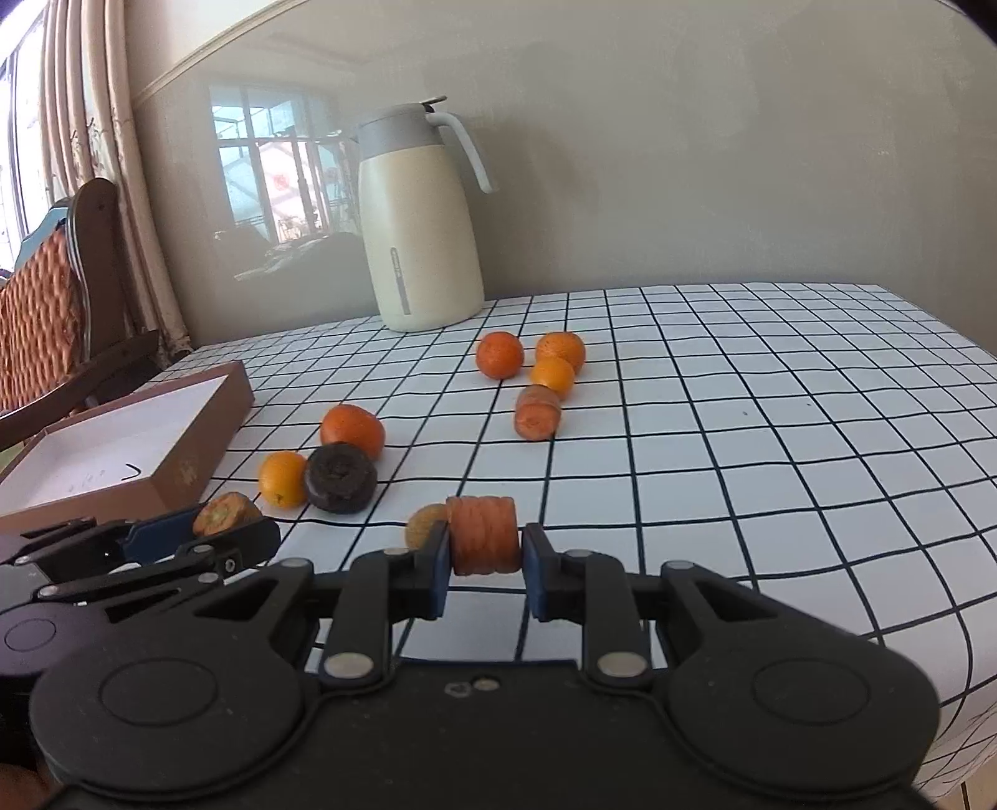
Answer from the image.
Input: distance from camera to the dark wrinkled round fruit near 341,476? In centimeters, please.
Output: Looks like 24.4 centimeters.
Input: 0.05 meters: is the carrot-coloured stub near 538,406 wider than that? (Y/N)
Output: N
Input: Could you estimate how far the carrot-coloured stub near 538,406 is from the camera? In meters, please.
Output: Approximately 0.273 meters.
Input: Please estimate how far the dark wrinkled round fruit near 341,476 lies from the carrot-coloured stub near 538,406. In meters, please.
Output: Straight line: 0.120 meters.
